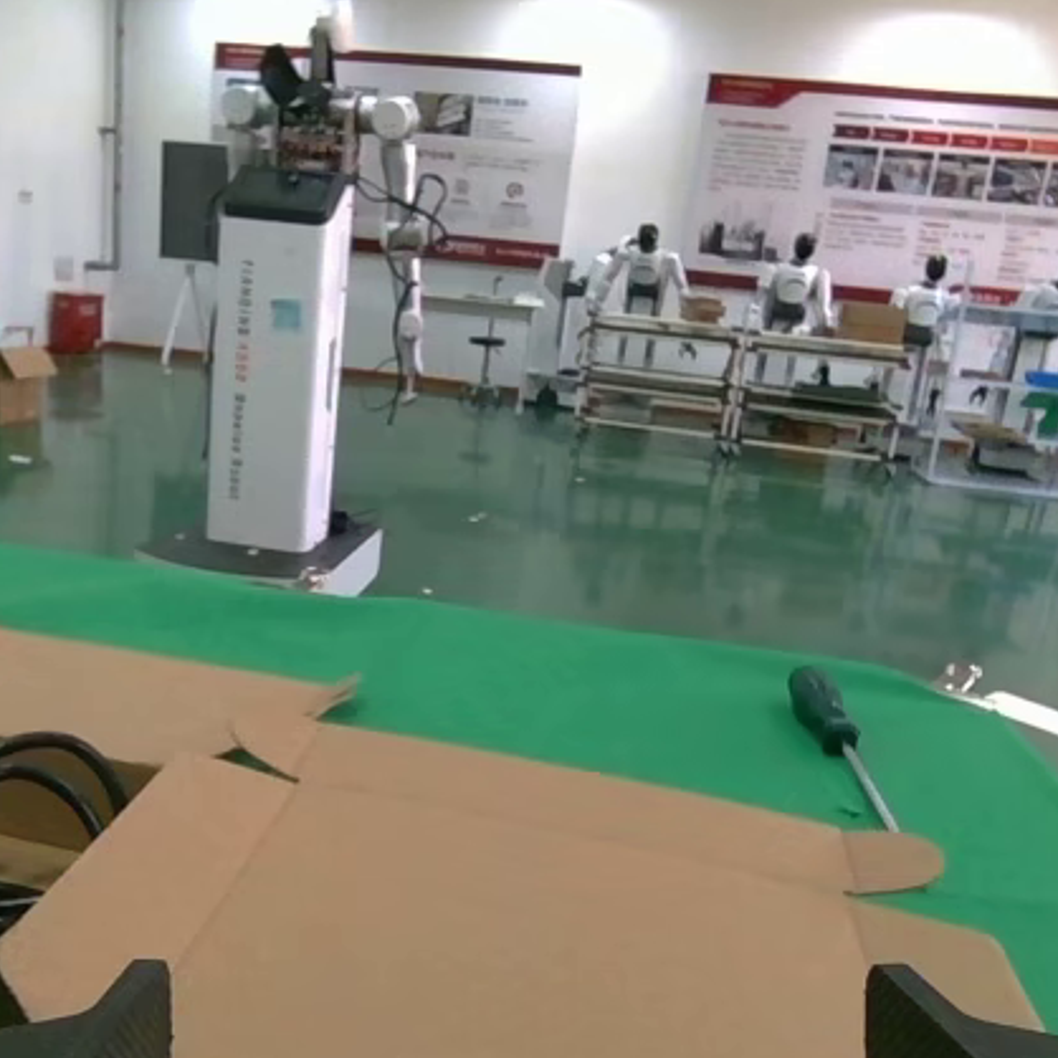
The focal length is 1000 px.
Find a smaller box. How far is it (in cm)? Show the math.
Location: (861, 322)
Endpoints: (837, 318), (905, 326)
Span in the image = √((905 - 837)² + (326 - 318)²) = 68 px
Real span ≈ 39.0 cm
Distance = focal length · real span / span in the image = 1000 · 39.0 / 68 = 573.5 cm
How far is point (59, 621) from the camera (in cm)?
71.9
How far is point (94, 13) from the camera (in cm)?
657.4
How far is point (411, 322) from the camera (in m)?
2.862
